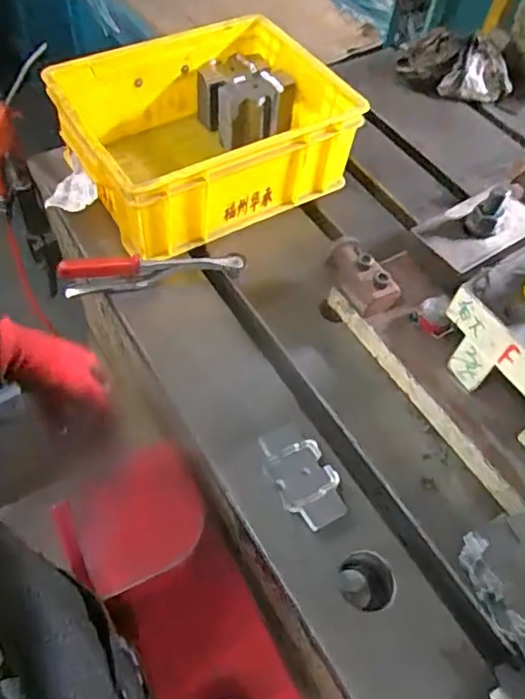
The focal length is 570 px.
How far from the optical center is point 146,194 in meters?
0.64

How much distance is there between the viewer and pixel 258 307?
0.68 metres

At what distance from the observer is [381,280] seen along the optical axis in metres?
0.64

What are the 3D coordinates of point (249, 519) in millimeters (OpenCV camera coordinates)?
(-14, 167, 560)

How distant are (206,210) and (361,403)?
0.30 metres

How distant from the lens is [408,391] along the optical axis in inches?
24.56

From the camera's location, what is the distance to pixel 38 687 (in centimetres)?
25.6

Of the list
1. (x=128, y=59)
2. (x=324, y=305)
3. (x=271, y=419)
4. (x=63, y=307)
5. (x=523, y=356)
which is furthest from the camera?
(x=63, y=307)

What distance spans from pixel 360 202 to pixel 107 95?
15.66 inches

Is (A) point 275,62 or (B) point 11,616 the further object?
(A) point 275,62

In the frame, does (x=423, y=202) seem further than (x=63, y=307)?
No

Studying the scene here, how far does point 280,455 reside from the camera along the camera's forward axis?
0.57 meters

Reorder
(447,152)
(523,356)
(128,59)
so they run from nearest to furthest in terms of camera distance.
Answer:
(523,356)
(128,59)
(447,152)

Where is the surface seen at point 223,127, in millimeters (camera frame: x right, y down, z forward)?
(-57, -318, 818)

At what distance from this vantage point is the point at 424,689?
0.49m

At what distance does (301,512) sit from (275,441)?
74 mm

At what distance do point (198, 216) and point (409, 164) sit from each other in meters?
0.33

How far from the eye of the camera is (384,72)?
3.468 feet

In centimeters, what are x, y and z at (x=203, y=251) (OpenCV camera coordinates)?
(-7.6, -12.4, 71.8)

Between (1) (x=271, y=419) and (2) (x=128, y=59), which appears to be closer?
(1) (x=271, y=419)

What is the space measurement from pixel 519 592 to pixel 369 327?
296 mm

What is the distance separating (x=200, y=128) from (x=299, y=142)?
24.6cm

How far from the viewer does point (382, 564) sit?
53.1 cm
